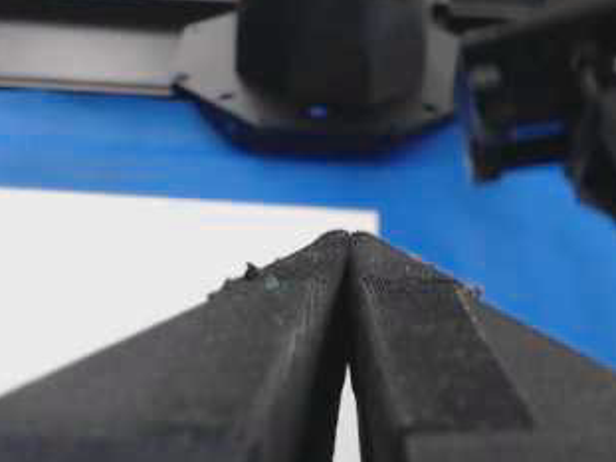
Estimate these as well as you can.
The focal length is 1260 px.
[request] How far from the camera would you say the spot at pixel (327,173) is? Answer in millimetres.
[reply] 737 millimetres
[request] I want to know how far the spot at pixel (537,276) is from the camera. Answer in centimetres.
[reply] 65.5 centimetres
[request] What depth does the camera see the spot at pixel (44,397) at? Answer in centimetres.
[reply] 7.4 centimetres
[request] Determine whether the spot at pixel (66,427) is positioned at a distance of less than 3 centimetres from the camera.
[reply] no
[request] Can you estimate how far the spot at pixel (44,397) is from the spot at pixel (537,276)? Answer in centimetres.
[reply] 59.6 centimetres
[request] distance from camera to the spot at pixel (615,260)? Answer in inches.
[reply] 6.1 inches
